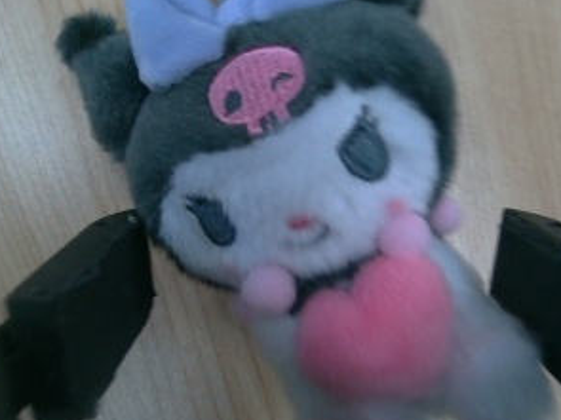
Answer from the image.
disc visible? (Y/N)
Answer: N
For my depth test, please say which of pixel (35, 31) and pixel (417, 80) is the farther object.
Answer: Pixel (35, 31)
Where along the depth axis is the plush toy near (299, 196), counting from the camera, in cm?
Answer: Around 6.9 centimetres
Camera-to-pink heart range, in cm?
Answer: Around 6.4 centimetres
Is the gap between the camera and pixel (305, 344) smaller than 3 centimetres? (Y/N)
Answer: N
